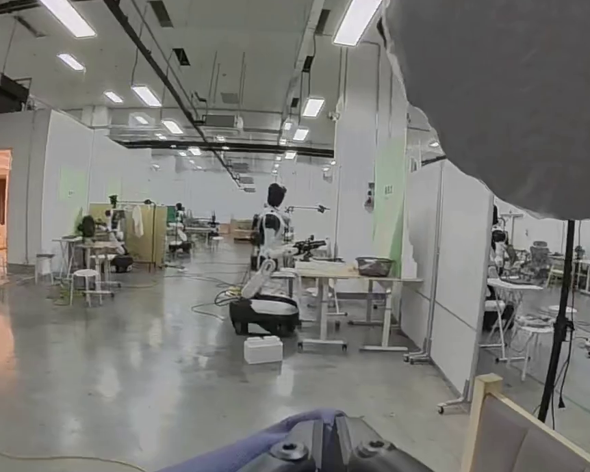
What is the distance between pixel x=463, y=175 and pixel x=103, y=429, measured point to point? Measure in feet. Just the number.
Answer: 9.6
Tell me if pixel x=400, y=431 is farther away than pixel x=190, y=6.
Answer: No
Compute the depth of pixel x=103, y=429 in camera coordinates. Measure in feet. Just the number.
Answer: 6.2
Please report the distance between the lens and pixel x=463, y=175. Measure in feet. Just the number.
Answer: 8.8
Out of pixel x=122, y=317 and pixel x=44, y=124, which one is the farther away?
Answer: pixel x=44, y=124
